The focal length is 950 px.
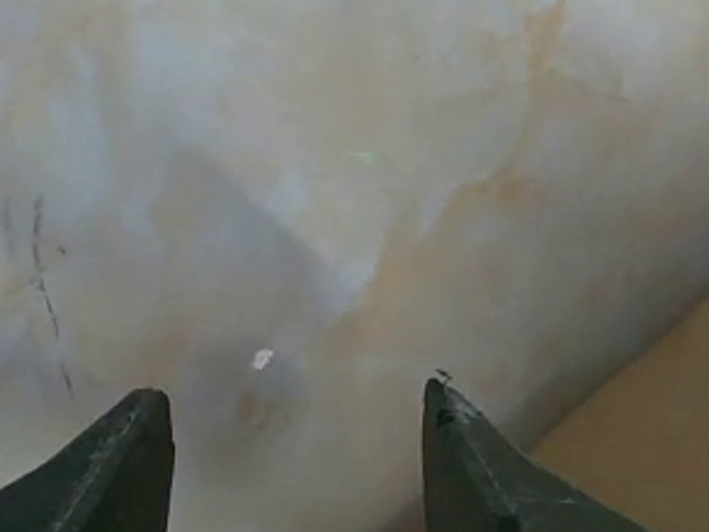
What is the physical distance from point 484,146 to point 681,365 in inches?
2.30

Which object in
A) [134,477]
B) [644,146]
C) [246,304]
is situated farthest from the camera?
[644,146]

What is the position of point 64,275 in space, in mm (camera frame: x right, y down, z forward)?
(-49, 2, 155)

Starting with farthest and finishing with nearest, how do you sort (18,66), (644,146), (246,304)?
(644,146) → (246,304) → (18,66)

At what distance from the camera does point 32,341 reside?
0.156m

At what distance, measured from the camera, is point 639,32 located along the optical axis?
18.9cm

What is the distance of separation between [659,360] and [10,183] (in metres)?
0.128

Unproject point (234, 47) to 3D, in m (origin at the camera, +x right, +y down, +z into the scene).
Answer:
(-0.020, -0.036, 0.158)

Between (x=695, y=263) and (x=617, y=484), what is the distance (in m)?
0.057

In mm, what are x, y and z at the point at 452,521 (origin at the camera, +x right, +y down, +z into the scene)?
(12, 31, 117)

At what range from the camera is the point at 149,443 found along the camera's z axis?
0.406 feet

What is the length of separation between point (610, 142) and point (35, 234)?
112mm

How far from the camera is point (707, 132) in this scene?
20.1 centimetres

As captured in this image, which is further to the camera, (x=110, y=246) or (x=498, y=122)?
(x=498, y=122)

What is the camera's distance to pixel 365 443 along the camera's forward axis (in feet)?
0.613

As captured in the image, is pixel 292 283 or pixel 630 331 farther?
pixel 630 331

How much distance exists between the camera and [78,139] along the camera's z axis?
15.2cm

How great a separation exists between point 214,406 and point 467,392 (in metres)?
0.053

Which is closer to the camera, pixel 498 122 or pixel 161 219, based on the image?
pixel 161 219

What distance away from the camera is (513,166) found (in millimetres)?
185

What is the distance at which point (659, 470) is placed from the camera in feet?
0.575

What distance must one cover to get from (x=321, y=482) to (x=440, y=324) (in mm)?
39

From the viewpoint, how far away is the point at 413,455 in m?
0.192
